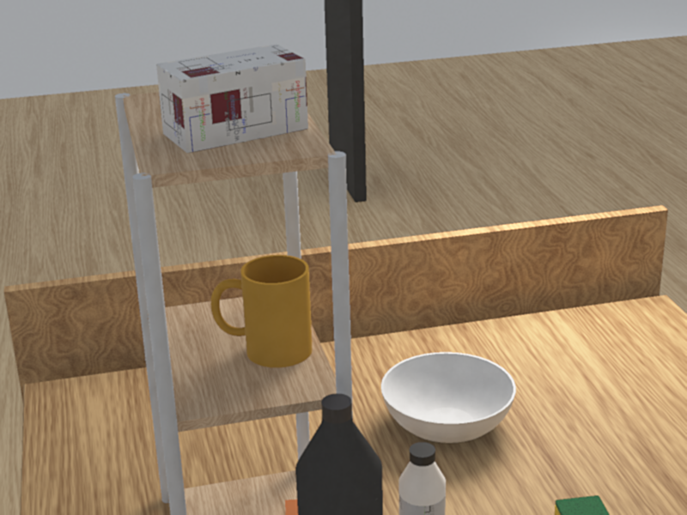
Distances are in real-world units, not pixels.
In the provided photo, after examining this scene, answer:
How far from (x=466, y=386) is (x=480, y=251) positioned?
30.1 cm

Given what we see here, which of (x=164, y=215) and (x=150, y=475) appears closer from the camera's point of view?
(x=150, y=475)

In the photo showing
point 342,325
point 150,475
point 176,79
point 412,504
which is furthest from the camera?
point 150,475

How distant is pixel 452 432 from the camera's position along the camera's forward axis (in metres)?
1.548

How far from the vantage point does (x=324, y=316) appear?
190.1 centimetres

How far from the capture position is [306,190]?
4.451 m

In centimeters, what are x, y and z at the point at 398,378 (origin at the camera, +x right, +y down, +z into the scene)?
(8.0, 17.6, 168.0)

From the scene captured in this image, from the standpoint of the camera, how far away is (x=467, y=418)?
165.6 cm

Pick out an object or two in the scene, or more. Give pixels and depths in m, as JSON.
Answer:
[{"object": "box", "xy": [233, 97], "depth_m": 1.106}, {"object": "mug", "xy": [271, 310], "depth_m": 1.231}]

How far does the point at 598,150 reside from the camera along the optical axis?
474.9 centimetres

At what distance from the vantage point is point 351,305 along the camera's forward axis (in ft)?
6.248

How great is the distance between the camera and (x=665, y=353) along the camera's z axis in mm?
1812

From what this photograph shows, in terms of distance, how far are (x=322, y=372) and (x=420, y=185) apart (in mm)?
3249

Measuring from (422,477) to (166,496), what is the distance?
0.362m

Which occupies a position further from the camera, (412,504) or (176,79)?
(412,504)

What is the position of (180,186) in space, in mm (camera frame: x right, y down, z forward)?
(-633, -275, 4518)

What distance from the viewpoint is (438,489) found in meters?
1.344

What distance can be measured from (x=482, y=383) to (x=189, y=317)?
20.01 inches
